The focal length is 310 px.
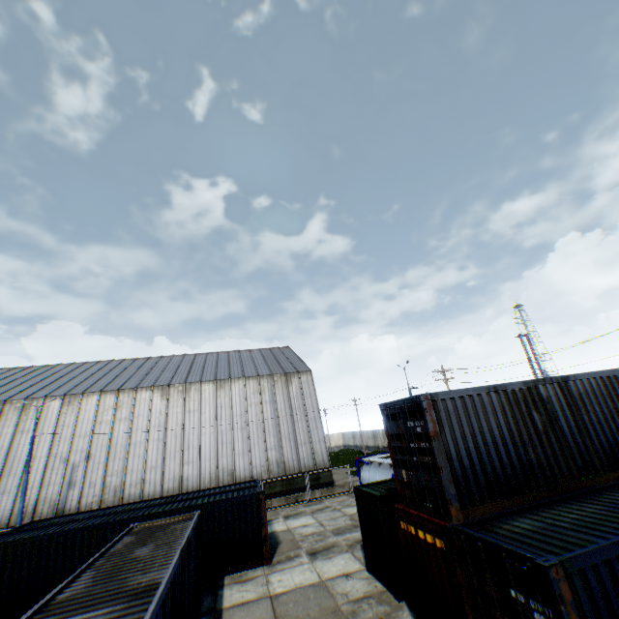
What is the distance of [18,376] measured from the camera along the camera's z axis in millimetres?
33750

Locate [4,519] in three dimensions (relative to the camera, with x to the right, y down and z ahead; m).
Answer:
(-22.15, 15.27, 22.47)

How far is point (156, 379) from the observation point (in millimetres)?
31500

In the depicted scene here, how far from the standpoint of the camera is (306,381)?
33094 millimetres

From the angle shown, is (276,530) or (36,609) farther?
(276,530)

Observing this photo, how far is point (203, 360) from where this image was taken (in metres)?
39.2

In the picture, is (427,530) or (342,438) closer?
(427,530)

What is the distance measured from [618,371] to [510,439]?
5.28m

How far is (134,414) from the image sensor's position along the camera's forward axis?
92.2 ft

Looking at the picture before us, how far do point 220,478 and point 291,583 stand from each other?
16301 millimetres

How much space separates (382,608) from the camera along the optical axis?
9719 millimetres

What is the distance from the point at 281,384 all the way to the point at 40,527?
20.4m

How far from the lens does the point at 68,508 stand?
23500mm

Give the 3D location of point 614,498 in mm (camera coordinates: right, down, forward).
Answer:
(7556, 4682, 7664)

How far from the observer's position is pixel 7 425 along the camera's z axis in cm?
2583

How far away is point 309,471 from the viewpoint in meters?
27.9

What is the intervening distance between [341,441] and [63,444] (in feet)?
199

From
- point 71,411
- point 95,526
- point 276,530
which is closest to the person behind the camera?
point 95,526

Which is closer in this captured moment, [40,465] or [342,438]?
[40,465]

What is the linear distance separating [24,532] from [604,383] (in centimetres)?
2461

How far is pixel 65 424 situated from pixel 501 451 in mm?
32551

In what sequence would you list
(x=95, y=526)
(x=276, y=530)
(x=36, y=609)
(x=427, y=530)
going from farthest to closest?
(x=276, y=530), (x=95, y=526), (x=427, y=530), (x=36, y=609)

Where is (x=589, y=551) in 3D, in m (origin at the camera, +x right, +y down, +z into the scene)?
(4.72, 4.09, 5.22)
